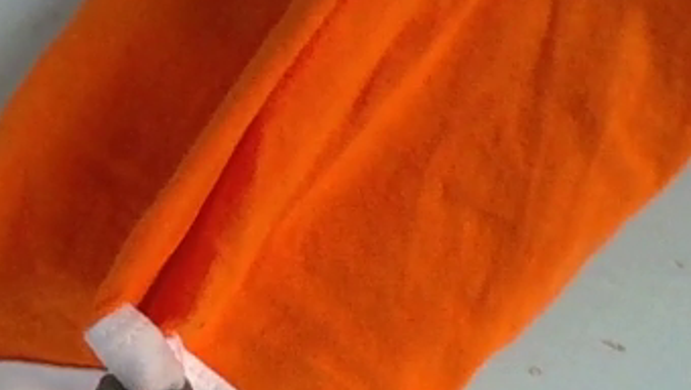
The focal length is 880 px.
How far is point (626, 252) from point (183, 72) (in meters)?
0.102

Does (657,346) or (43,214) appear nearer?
(43,214)

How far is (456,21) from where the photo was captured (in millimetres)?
166

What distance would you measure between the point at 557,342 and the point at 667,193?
0.038 m

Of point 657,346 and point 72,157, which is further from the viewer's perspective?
point 657,346

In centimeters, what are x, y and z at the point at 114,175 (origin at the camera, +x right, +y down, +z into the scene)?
(-4.4, -0.4, 16.2)

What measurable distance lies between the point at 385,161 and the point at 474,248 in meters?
0.025

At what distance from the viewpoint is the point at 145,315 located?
14.7 centimetres

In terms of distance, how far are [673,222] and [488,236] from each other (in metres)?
0.048

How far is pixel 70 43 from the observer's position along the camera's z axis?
0.527 feet

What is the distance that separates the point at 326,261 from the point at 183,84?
4.3 centimetres

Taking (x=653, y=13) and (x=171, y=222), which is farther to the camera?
(x=653, y=13)

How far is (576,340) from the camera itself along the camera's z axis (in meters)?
0.203

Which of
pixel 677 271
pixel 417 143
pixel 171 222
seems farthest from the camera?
pixel 677 271

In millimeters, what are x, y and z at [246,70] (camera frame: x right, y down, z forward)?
(-17, -21, 150)

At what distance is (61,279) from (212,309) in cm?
3.0

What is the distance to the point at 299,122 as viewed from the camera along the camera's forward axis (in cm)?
15.5

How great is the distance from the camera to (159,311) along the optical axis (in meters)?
0.149

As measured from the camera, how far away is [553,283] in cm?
18.7

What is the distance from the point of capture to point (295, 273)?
16.6 centimetres

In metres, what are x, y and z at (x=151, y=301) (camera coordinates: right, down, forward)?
(-0.034, 0.018, 0.148)

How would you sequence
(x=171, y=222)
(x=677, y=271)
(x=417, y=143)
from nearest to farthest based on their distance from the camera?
(x=171, y=222)
(x=417, y=143)
(x=677, y=271)

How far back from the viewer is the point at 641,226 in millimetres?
200
